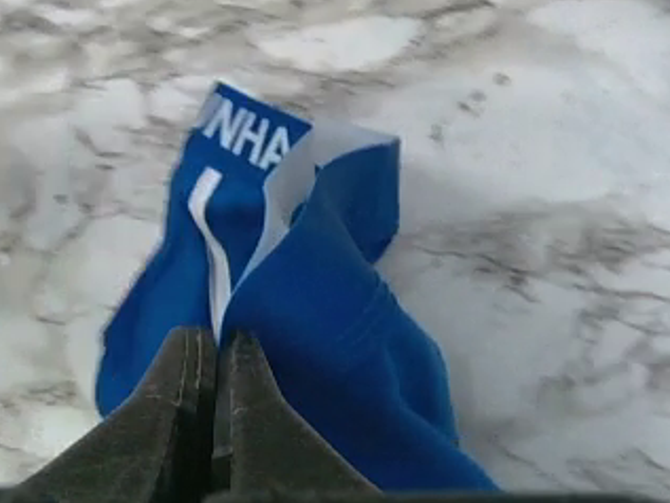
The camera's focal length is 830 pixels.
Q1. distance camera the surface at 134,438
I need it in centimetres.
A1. 9.1 centimetres

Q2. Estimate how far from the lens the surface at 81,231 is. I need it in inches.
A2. 16.3 inches

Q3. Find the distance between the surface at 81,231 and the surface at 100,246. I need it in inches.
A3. 0.5 inches

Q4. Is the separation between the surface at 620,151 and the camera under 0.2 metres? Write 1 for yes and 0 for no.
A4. 0

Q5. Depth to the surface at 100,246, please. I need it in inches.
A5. 16.2 inches

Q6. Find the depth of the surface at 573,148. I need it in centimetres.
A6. 35.5 centimetres

